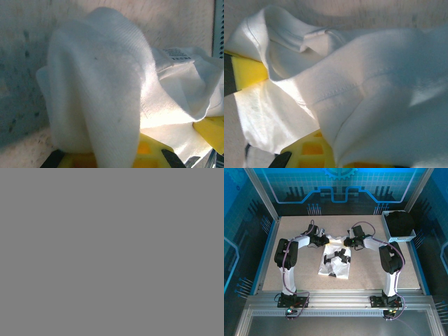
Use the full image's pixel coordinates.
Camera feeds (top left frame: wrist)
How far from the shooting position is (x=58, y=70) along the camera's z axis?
63 mm

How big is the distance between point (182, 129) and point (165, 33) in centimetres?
14.2

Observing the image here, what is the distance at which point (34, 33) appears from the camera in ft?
0.290

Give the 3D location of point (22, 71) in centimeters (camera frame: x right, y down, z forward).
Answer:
(-5.7, -0.8, 8.5)

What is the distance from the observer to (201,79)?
0.135 metres

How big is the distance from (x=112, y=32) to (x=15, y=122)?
8.1 centimetres

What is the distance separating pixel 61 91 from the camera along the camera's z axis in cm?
6.4

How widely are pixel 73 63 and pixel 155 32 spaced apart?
0.546 feet

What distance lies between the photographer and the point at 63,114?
0.213 feet

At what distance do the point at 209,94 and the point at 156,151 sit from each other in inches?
3.78

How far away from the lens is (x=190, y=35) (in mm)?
285

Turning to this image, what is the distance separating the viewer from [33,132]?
9.3 centimetres

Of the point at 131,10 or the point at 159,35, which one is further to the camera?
the point at 159,35

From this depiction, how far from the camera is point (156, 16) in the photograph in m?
0.189

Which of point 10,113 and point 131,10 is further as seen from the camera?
point 131,10

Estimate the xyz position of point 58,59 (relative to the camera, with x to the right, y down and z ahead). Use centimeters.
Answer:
(-2.5, -1.1, 6.2)

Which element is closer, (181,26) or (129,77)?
(129,77)
